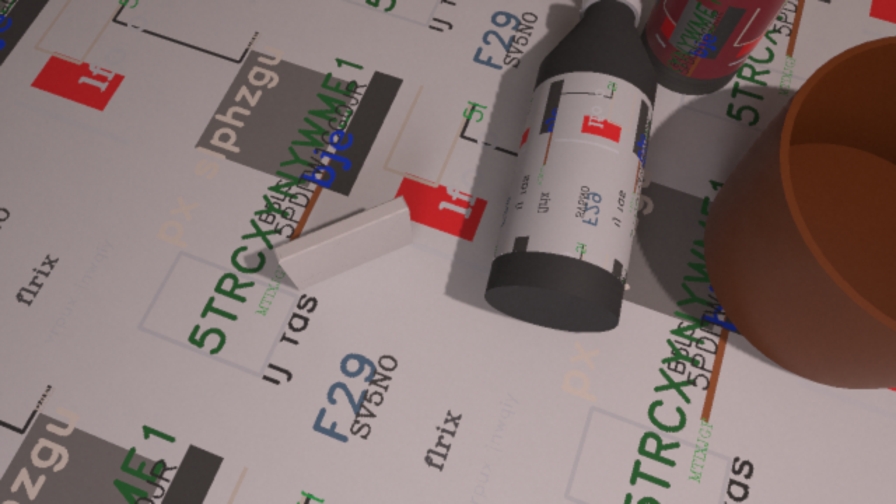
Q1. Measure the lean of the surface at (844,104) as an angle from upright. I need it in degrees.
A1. 3

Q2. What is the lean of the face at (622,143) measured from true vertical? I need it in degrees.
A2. 62

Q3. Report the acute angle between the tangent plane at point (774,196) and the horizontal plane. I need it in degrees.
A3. 89

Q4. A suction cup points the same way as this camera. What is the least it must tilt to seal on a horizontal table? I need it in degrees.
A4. 20

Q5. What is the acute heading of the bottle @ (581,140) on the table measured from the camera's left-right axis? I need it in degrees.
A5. 76

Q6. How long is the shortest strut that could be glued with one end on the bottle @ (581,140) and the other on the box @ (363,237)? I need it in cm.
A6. 4.0

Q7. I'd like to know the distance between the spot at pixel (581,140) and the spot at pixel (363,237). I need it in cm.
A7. 10.2

